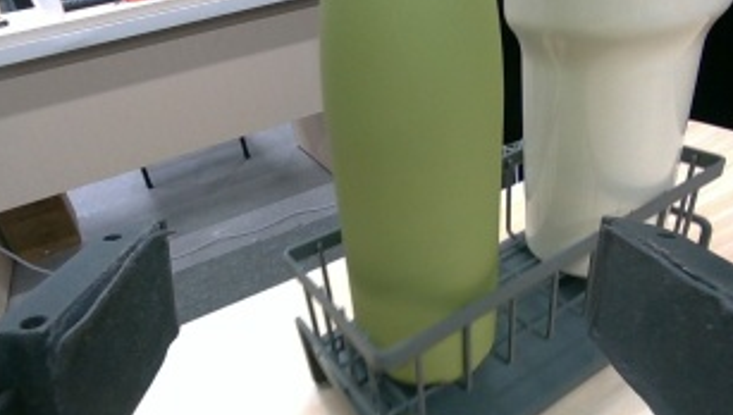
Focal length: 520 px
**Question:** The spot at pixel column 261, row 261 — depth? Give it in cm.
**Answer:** ~158.1 cm

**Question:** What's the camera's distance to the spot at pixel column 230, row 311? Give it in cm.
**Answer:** ~39.1 cm

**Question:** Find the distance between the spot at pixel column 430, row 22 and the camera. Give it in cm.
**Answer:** ~16.7 cm

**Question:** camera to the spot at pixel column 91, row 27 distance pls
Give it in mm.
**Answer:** ~1211 mm

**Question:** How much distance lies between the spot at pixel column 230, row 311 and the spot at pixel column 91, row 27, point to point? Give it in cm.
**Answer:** ~111.8 cm

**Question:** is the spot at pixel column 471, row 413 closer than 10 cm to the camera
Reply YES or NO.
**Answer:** NO

